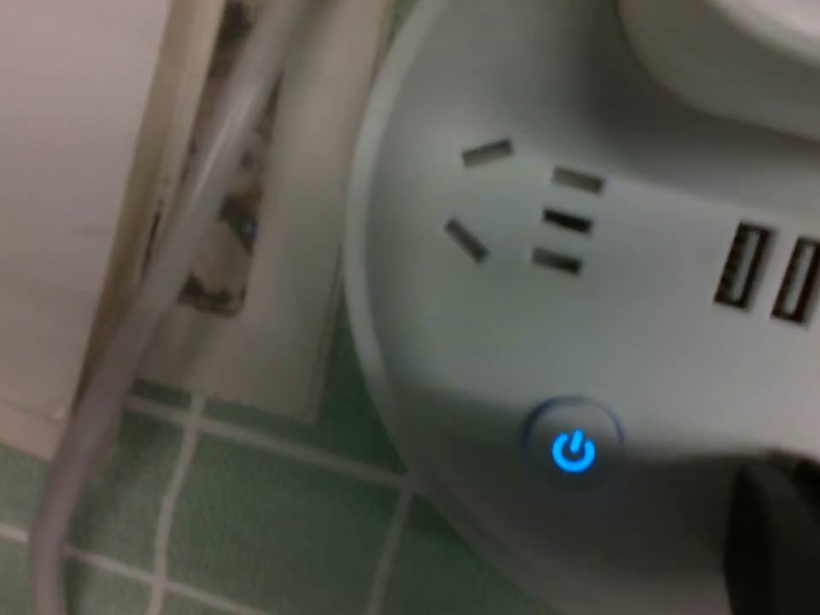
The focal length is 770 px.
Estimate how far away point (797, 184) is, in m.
0.13
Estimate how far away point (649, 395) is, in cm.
14.1
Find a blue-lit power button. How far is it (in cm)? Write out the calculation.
Location: (573, 430)
Endpoints: (524, 443), (622, 443)
Size in pixels = 622 - 524 = 98 px
Real size ≈ 1.8 cm
Distance from the camera = focal length × real size / size in pixels = 770 × 1.8 / 98 = 14.1 cm
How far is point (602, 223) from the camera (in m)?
0.14
